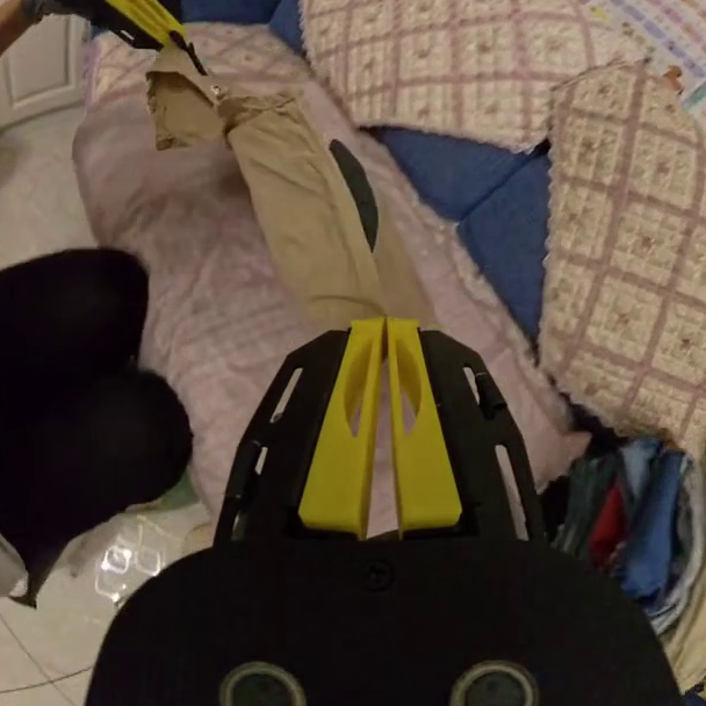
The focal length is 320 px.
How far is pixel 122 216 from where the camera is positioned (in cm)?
45.7

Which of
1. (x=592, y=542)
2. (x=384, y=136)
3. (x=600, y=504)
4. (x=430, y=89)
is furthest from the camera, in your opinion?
(x=384, y=136)

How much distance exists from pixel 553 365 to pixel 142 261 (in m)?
0.81

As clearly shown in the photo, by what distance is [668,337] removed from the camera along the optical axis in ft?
1.47

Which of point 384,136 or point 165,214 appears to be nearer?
point 165,214

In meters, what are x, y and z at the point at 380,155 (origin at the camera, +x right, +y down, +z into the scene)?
(0.058, -0.504, 0.732)

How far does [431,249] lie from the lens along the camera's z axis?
0.68 meters

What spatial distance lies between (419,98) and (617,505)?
2.943 ft

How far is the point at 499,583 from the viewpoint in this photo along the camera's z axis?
0.04 metres

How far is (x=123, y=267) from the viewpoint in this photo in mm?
395

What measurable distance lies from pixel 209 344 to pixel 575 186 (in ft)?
2.40

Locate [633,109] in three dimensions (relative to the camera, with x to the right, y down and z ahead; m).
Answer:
(0.567, -0.500, 0.380)

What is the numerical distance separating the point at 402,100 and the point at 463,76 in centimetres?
16.0

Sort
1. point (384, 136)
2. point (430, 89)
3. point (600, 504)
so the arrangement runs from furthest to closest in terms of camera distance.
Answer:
point (384, 136) → point (430, 89) → point (600, 504)

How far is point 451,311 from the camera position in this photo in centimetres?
63.6

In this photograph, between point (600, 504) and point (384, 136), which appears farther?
point (384, 136)

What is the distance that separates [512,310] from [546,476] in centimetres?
37.9

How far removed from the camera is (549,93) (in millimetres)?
473

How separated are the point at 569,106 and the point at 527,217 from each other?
28.3 cm

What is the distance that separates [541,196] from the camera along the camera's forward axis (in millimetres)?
552

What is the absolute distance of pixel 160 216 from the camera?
0.47 meters

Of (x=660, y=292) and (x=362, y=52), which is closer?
(x=660, y=292)

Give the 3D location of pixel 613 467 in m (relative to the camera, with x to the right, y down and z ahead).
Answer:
(0.458, 0.220, 0.444)
